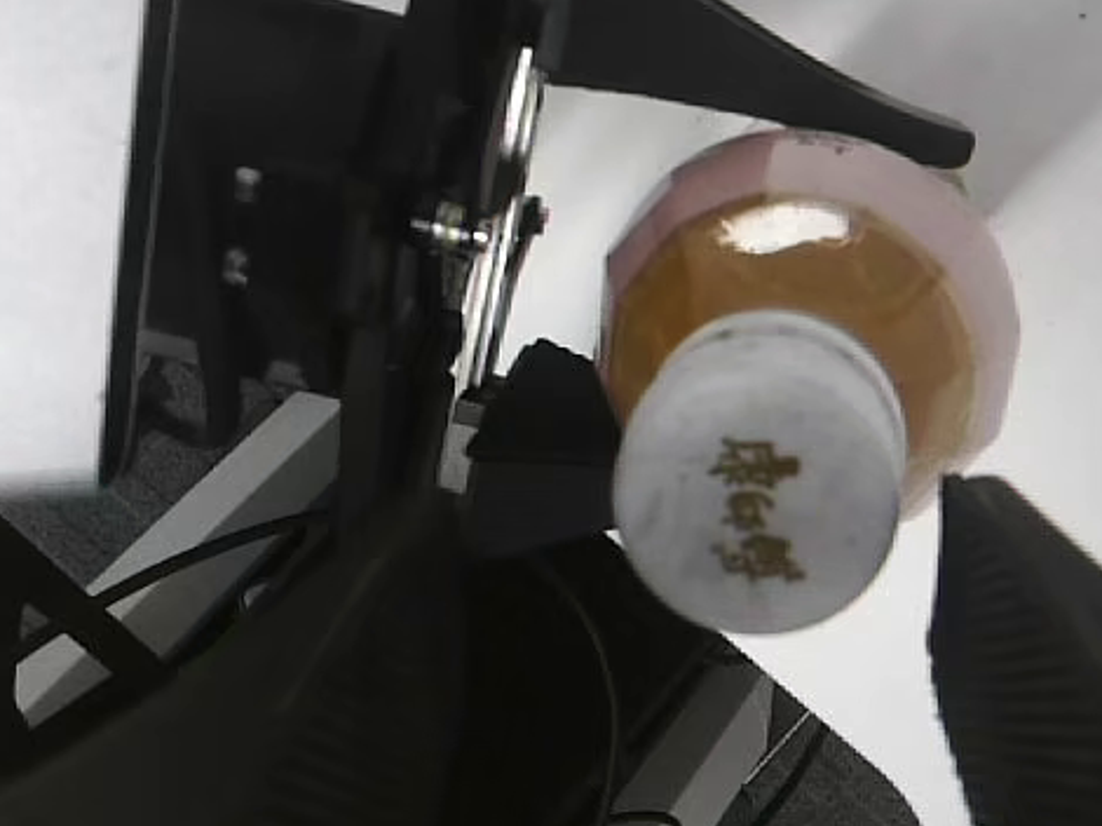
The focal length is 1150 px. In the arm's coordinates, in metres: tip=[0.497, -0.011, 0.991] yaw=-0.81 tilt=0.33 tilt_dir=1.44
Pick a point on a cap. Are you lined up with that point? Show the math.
Cap: pixel (763, 475)
Spot straight below the gripper: (697, 569)
Gap right in the picture ~ 0.009 m
Gap up in the picture ~ 0.015 m
Picture right, in the arm's axes = (cos(yaw), sin(yaw)) = (cos(-0.81), sin(-0.81)) = (0.689, -0.724)
Picture up, in the arm's axes = (-sin(yaw), cos(yaw)) = (0.724, 0.689)
Move = gap right * picture right + gap up * picture up = 0.009 * (0.689, -0.724) + 0.015 * (0.724, 0.689) = (0.017, 0.004) m
Target = tip + move = (0.497, -0.011) + (0.017, 0.004) = (0.514, -0.007) m
Distance to move = sqrt(0.017**2 + 0.004**2) = 0.017 m
Lined up (within 0.02 m)? 0.017 < 0.02, so yes
